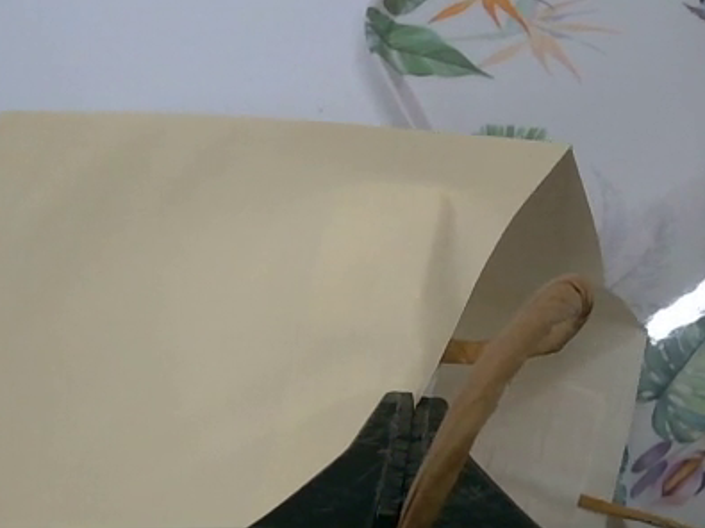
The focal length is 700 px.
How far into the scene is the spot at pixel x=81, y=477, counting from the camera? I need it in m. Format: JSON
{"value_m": 0.223}
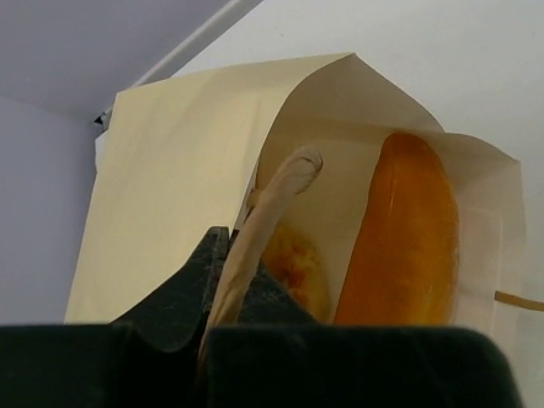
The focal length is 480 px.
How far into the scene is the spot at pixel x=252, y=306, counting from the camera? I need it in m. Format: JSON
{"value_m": 0.086}
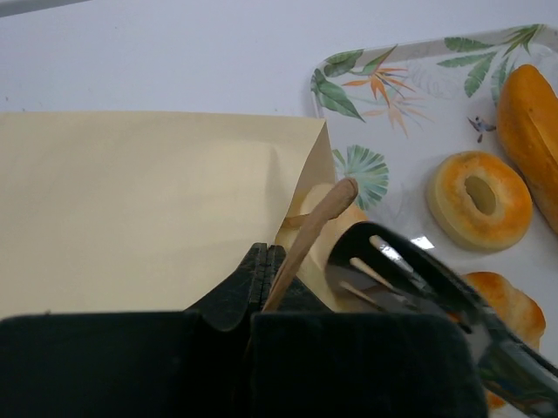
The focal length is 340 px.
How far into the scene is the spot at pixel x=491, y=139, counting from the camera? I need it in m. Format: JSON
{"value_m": 0.358}
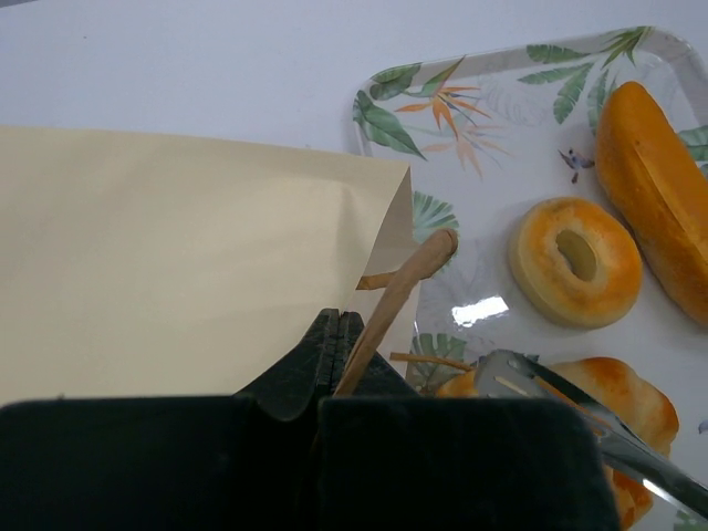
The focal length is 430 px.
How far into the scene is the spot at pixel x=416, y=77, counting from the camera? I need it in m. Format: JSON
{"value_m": 0.365}
